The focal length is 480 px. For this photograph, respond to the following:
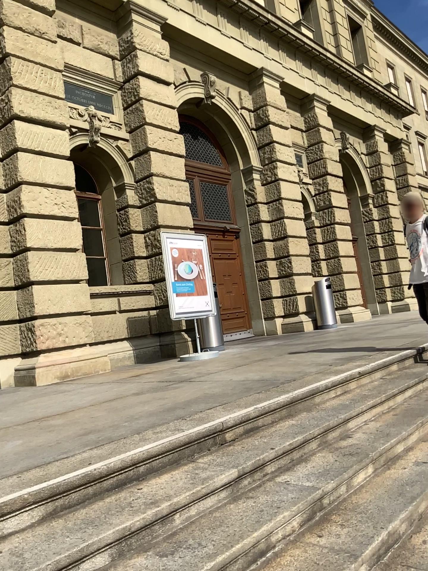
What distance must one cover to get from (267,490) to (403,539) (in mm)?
637

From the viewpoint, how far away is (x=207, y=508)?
2.16m

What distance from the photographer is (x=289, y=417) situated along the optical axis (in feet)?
10.5

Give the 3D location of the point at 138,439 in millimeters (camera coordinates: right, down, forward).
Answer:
(-394, 843, 2504)

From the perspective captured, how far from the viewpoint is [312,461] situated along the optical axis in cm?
267

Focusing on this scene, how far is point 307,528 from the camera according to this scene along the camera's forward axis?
216 cm

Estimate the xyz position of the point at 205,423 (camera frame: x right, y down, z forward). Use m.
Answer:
(-0.05, 0.86, 2.83)

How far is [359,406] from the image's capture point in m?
3.48

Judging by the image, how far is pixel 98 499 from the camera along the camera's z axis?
208 cm

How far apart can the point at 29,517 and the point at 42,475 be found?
7.2 inches

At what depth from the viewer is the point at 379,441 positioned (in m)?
2.94

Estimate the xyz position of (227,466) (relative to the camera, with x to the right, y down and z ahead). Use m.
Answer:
(0.07, 0.95, 2.43)

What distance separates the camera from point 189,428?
2.71 meters

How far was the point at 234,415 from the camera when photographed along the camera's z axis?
310 cm
